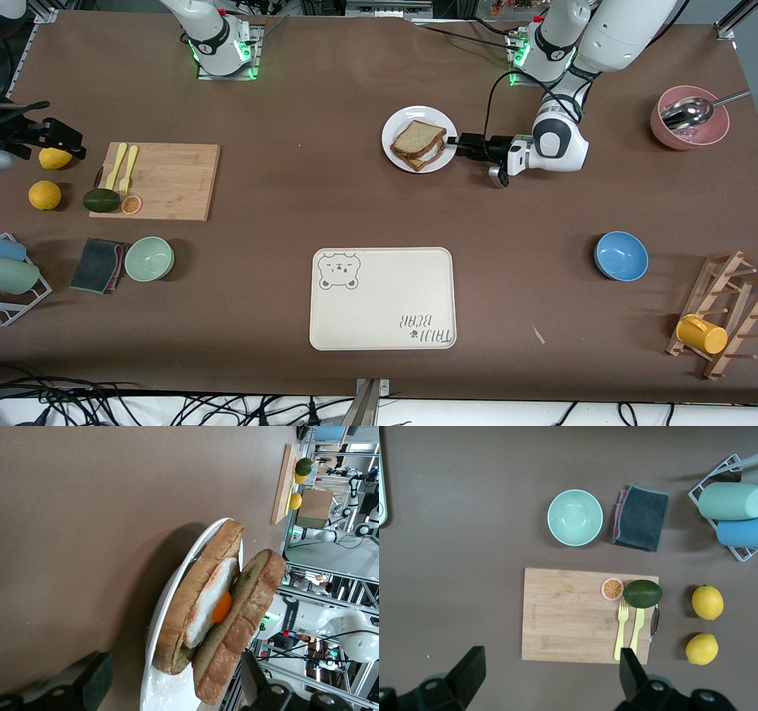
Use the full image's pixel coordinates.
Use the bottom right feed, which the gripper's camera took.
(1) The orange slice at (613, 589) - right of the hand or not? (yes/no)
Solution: yes
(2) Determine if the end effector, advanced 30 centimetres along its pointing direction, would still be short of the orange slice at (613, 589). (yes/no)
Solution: yes
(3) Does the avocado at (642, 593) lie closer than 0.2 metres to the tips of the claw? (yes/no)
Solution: no
